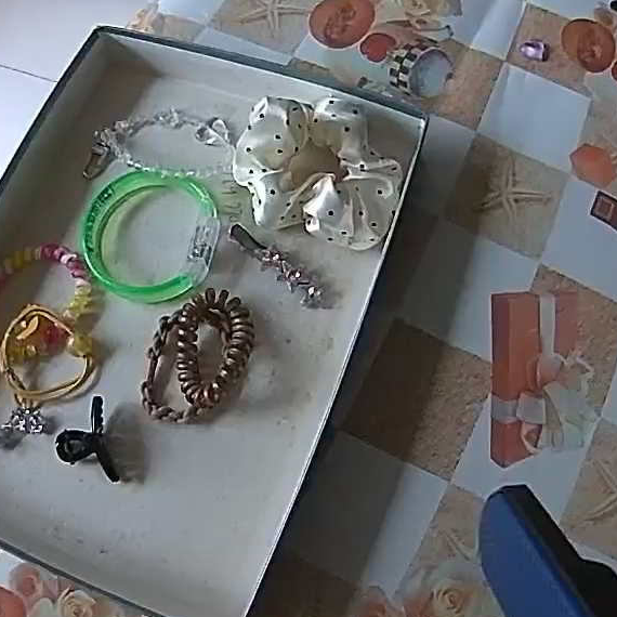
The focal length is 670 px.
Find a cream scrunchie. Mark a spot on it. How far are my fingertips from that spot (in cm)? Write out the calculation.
Where the fingertips would meet: at (235, 498), depth ≈ 12.9 cm
Cream scrunchie: at (311, 169), depth ≈ 35.5 cm
Ahead = object depth − fingertip depth = 35.5 − 12.9 = 22.6 cm
Right of the fingertips ≈ 4.3 cm
Down from the fingertips ≈ -11.6 cm
Distance = √(ahead² + right² + down²) = √(22.6² + 4.3² + (-11.6)²) = 25.8 cm
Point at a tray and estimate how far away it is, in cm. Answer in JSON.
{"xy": [179, 540], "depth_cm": 32.1}
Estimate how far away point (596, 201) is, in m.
0.355
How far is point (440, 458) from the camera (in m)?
0.323
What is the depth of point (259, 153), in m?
0.342
